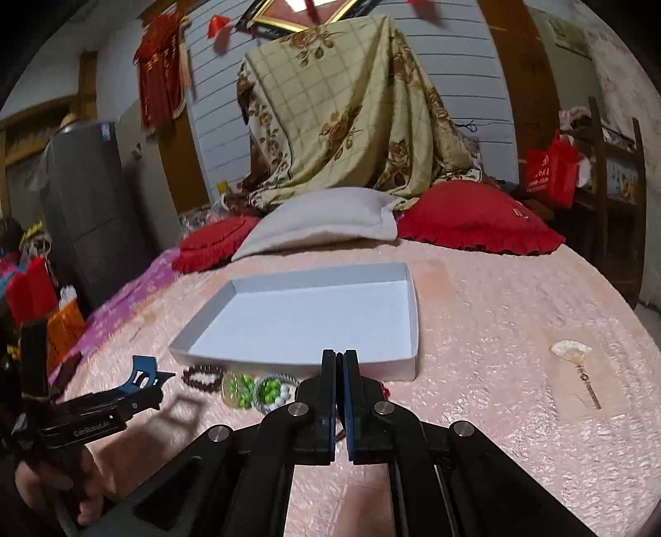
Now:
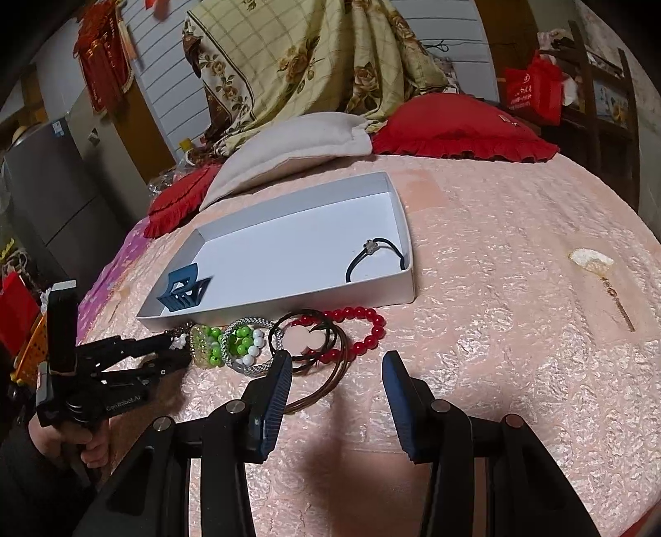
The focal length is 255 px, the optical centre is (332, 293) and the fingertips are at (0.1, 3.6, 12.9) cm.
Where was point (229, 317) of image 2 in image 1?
[258, 370]
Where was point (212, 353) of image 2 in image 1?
[242, 396]
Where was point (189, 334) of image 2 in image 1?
[220, 377]
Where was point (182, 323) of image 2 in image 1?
[212, 365]
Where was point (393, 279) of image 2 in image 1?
[400, 362]
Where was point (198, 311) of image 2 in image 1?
[233, 359]
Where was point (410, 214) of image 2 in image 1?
[422, 303]
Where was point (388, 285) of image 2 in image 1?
[396, 365]
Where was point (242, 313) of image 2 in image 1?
[270, 369]
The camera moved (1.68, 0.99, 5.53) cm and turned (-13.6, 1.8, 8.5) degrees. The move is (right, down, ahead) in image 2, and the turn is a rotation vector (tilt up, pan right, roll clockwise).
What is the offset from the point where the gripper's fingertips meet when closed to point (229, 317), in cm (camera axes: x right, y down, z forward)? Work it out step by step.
Match in image 1: (258, 370)
Lens distortion: too large to triangulate
Depth by eye ≈ 22.8 cm
Right of the camera ≈ -9.8 cm
Down from the camera ≈ 2.3 cm
Offset = (right, down, depth) − fingertips = (-9.8, 2.3, 22.8) − (0.1, 3.6, 12.9) = (-9.9, -1.3, 9.9) cm
Would closing now pinch that exact spot? no
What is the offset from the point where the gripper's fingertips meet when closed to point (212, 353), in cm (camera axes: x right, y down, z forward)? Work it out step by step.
Match in image 1: (242, 396)
Lens distortion: too large to triangulate
Depth by eye ≈ 20.5 cm
Right of the camera ≈ -10.7 cm
Down from the camera ≈ 5.3 cm
Offset = (right, down, depth) − fingertips = (-10.7, 5.3, 20.5) − (0.1, 3.6, 12.9) = (-10.8, 1.7, 7.6) cm
Would closing now pinch that exact spot? no
